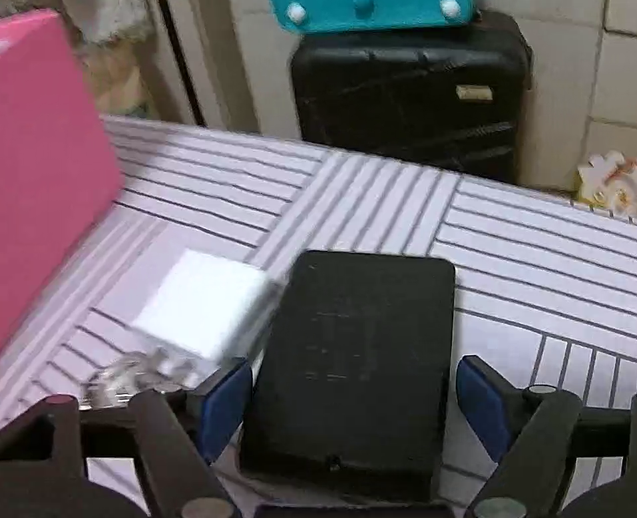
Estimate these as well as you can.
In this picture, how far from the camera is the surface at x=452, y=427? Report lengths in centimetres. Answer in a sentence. Seen from the camera, the surface at x=452, y=427 lies at a depth of 13.9cm.
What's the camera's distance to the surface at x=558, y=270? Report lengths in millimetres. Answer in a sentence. The distance from the camera to the surface at x=558, y=270 is 185mm.
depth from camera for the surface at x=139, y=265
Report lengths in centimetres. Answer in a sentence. The z-distance from the camera to the surface at x=139, y=265 is 22.2cm.
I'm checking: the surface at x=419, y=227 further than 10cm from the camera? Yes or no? Yes
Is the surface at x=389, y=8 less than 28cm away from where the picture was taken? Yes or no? No
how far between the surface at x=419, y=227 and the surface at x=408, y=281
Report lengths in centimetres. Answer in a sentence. The surface at x=408, y=281 lies at a distance from the surface at x=419, y=227 of about 6.0cm.
